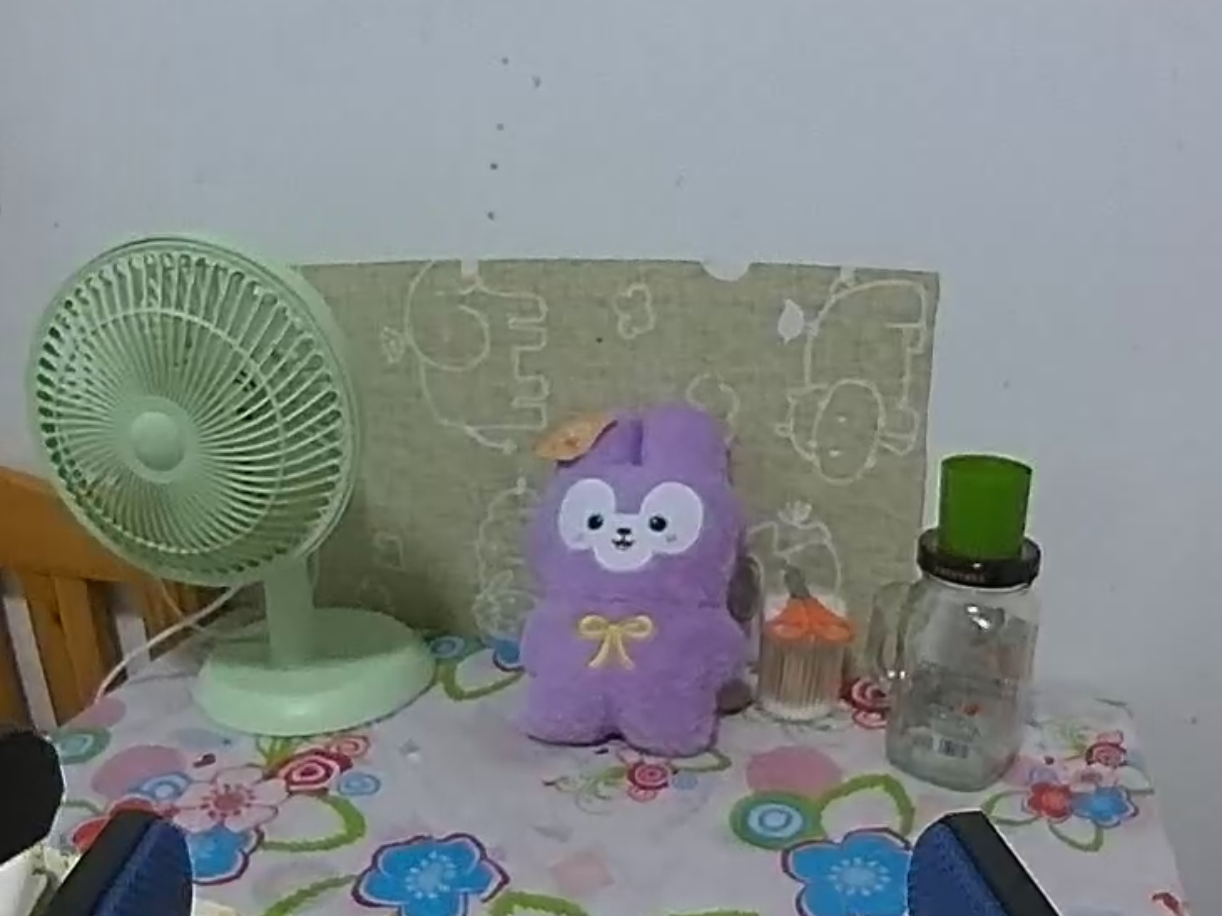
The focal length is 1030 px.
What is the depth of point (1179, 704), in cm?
63.6
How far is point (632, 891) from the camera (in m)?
0.492
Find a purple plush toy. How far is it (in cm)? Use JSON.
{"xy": [634, 642], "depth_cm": 60.8}
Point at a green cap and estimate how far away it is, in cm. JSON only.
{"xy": [977, 492], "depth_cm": 51.7}
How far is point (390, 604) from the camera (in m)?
0.815
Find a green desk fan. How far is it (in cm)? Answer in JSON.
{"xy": [188, 378], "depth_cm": 53.8}
